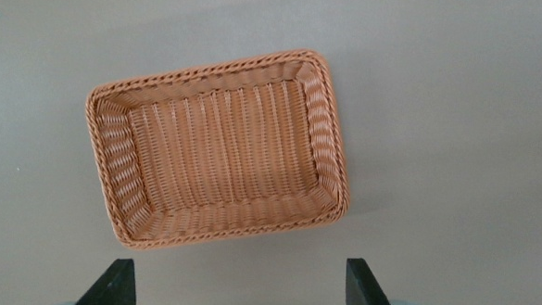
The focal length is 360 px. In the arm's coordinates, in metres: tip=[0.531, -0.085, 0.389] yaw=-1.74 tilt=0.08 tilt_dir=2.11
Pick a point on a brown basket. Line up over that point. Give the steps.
Brown basket: at (222, 150)
Spot straight below the gripper: (273, 135)
Offset right in the picture ≈ -0.078 m
Offset up in the picture ≈ -0.023 m
Picture right, in the arm's axes = (cos(yaw), sin(yaw)) = (cos(-1.74), sin(-1.74)) = (-0.168, -0.986)
Picture up, in the arm's axes = (-sin(yaw), cos(yaw)) = (0.986, -0.168)
Move = offset right × picture right + offset up × picture up = -0.078 × (-0.168, -0.986) + (-0.023) × (0.986, -0.168) = (-0.010, 0.081) m
New position = tip + move = (0.531, -0.085) + (-0.010, 0.081) = (0.521, -0.004) m
Length of the move = √((-0.010)² + 0.081²) = 0.082 m
Lined up before moving (within 0.02 m)? 0.082 ≥ 0.02, so no
